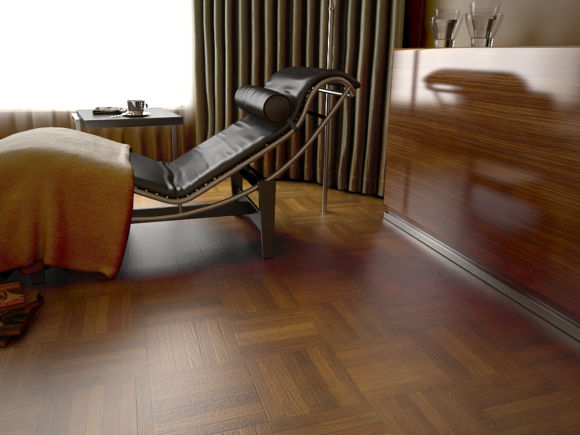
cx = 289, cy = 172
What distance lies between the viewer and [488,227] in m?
1.91

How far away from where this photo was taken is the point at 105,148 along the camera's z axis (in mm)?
2141

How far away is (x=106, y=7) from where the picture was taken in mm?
3414

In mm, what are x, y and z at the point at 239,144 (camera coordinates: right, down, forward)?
(-216, -120, 2158)

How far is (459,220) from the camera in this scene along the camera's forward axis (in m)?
2.08

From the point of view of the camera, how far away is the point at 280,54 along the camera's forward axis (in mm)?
3282

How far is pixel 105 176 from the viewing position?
188cm

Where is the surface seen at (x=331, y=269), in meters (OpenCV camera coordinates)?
(0.17, 0.40, 2.05)

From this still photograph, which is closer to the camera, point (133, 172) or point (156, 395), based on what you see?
point (156, 395)

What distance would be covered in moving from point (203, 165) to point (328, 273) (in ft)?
2.32

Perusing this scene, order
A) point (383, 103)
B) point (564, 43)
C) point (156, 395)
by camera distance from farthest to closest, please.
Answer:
point (383, 103) → point (564, 43) → point (156, 395)

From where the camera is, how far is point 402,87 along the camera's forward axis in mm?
2452

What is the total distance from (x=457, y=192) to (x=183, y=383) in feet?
4.35

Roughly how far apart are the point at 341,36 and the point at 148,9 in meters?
1.38

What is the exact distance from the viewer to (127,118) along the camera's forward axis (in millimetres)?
2610

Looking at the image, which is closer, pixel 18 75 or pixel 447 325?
pixel 447 325

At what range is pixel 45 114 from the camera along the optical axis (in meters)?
3.43

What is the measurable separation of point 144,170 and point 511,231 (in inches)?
57.9

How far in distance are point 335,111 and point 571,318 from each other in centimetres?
114

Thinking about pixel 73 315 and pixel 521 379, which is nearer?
pixel 521 379

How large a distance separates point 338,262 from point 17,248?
4.05 feet

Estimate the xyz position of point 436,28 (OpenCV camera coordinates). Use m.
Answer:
(0.68, -0.67, 2.33)

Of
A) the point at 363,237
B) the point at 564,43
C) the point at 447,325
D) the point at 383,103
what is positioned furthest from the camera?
the point at 383,103
